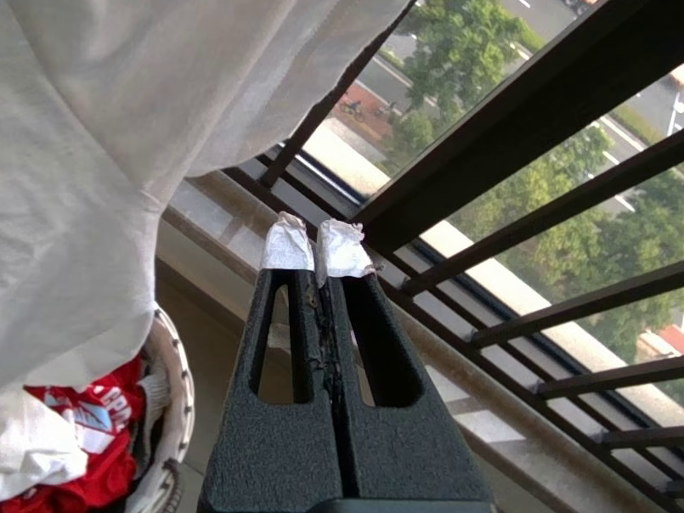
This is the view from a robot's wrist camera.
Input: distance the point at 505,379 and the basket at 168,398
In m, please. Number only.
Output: 0.497
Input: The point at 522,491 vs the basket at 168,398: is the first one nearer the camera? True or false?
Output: False
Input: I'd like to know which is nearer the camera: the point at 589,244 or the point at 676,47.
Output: point at 676,47
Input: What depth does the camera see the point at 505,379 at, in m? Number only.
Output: 0.863
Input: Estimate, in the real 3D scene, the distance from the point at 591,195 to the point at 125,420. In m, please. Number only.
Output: 0.548
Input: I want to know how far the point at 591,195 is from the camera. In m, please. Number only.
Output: 0.567
